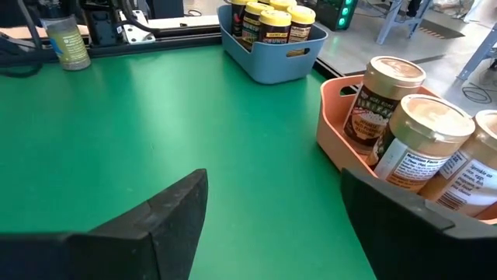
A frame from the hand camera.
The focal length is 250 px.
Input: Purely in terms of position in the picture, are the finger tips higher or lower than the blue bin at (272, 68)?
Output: lower
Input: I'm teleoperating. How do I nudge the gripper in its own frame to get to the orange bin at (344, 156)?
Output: right 10.0 cm, down 6.4 cm, forward 16.9 cm
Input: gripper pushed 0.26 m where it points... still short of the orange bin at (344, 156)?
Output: nope
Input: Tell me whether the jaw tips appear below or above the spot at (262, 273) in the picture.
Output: above
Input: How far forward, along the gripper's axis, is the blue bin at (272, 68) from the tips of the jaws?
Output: 34.7 cm
